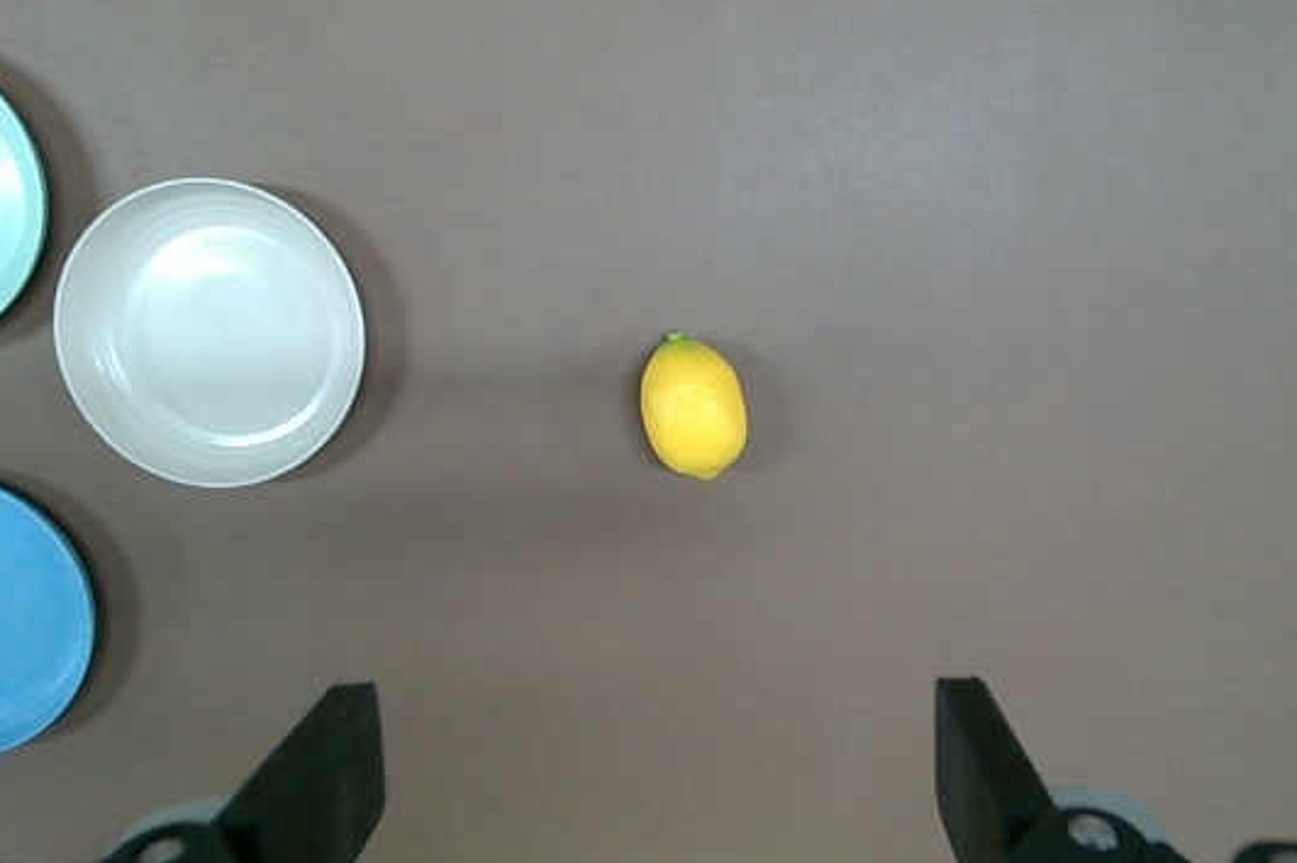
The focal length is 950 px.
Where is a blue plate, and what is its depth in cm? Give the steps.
Location: (15, 596)
Endpoints: (15, 496), (15, 744)
Apparent size = 744 - 496 = 248 px
Real size: about 17.3 cm
Distance = focal length * real size / apparent size = 950 * 17.3 / 248 = 66.3 cm
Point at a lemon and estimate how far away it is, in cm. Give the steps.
Location: (693, 401)
Endpoints: (693, 340), (693, 476)
Apparent size = 476 - 340 = 136 px
Real size: about 8.3 cm
Distance = focal length * real size / apparent size = 950 * 8.3 / 136 = 58.0 cm
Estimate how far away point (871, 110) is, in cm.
59.5
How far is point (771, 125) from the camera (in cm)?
59.7
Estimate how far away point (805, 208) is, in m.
0.603
